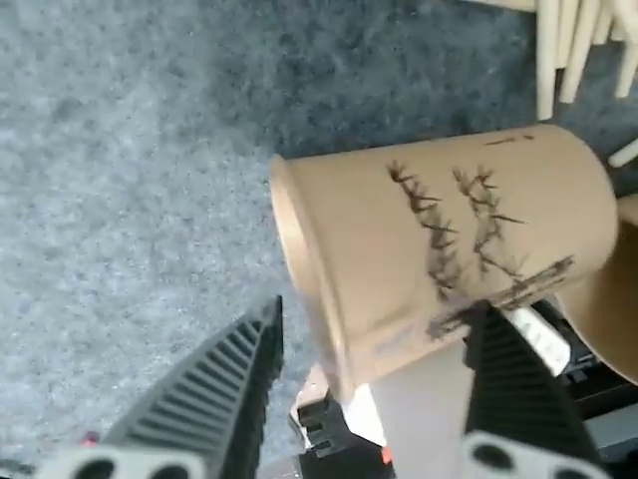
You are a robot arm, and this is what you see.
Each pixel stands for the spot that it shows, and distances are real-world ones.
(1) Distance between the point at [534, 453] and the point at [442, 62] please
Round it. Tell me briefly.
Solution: ~12 cm
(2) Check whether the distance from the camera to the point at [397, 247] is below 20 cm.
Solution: yes
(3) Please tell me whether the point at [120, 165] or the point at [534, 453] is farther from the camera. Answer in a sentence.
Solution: The more distant is the point at [120, 165].
